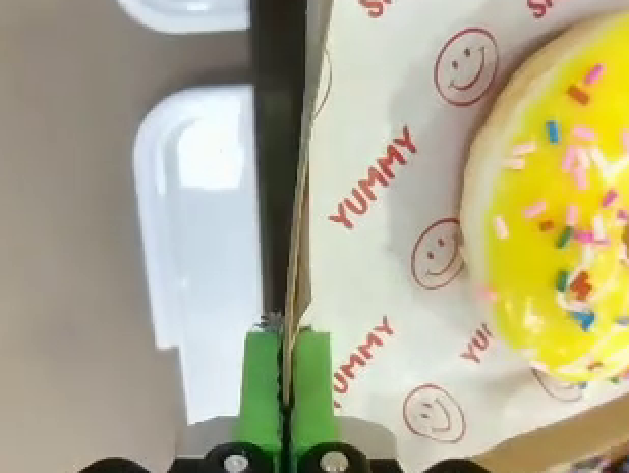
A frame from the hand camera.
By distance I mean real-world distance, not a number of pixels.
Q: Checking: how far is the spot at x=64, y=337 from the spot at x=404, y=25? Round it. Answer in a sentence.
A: As the crow flies, the spot at x=64, y=337 to the spot at x=404, y=25 is 45 cm.
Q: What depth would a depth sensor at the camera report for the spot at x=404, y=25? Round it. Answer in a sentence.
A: The spot at x=404, y=25 has a depth from the camera of 15 cm.
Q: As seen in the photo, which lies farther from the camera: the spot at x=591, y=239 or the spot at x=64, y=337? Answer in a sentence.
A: Out of the spot at x=591, y=239 and the spot at x=64, y=337, the one further from the camera is the spot at x=64, y=337.
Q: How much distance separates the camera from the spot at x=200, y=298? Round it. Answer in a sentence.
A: The camera's distance to the spot at x=200, y=298 comes out to 52 cm.
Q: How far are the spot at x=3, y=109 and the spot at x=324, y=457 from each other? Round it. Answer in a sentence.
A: Going straight from the spot at x=3, y=109 to the spot at x=324, y=457 covers 42 cm.
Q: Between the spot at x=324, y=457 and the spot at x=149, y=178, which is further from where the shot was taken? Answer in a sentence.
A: Of the spot at x=149, y=178 and the spot at x=324, y=457, the one with the larger depth is the spot at x=149, y=178.
